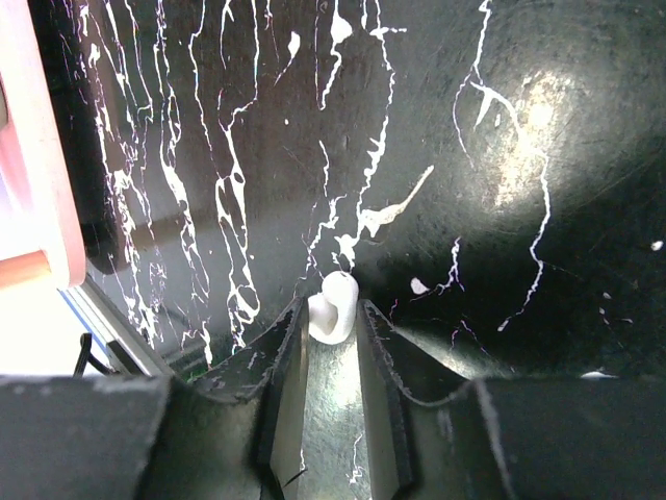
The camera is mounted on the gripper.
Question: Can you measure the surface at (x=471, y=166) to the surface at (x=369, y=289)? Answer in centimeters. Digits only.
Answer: 5.9

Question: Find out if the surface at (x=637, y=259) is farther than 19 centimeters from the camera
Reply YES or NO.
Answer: NO.

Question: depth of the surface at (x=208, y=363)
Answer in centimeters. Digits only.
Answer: 27.4

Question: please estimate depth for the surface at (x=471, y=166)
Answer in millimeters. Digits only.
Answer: 107

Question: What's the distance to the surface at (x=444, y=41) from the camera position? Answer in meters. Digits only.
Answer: 0.102

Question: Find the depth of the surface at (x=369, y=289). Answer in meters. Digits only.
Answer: 0.148

